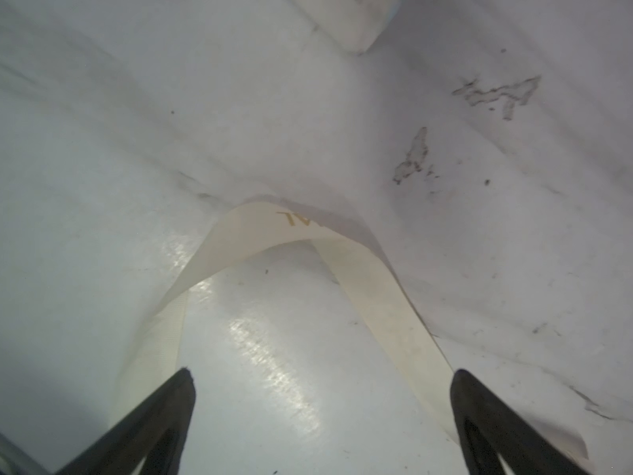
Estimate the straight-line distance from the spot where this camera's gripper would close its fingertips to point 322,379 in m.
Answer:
0.06

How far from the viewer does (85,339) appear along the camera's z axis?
5.19 inches

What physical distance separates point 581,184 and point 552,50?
0.07 meters

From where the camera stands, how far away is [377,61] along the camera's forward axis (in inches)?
4.82

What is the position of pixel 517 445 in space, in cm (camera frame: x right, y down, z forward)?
(4.7, 4.6, 6.2)

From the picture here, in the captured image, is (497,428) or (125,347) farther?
(125,347)

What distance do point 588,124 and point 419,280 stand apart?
12.1 centimetres

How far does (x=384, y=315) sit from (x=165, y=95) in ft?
0.47

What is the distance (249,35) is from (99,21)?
0.192ft

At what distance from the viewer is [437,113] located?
130mm

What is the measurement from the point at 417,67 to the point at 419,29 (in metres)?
0.01

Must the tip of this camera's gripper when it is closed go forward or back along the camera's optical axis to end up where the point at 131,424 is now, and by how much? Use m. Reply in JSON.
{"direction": "back", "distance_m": 0.023}

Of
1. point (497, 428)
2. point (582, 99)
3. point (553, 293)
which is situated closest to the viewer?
point (497, 428)

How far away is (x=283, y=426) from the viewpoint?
153 millimetres

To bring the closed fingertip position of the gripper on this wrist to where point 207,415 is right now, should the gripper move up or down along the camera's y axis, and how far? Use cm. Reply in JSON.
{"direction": "down", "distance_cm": 3.9}

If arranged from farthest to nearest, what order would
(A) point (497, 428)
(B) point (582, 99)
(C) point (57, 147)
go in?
(B) point (582, 99) → (C) point (57, 147) → (A) point (497, 428)

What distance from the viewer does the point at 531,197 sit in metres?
0.14

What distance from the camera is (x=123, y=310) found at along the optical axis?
13.1 centimetres

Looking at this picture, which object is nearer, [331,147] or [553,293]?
[331,147]

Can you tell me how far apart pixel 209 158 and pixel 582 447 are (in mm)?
299

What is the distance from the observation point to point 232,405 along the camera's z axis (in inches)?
5.80

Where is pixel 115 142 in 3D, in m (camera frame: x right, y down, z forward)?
(-0.086, -0.038, 0.118)

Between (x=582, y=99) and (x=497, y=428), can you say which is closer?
(x=497, y=428)

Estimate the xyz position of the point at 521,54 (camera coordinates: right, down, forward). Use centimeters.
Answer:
(10.3, -8.6, 12.9)

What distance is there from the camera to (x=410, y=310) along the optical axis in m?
0.15

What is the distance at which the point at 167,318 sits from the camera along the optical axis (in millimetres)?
134

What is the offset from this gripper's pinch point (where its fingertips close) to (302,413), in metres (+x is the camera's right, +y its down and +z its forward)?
(-0.010, 0.044, 0.059)
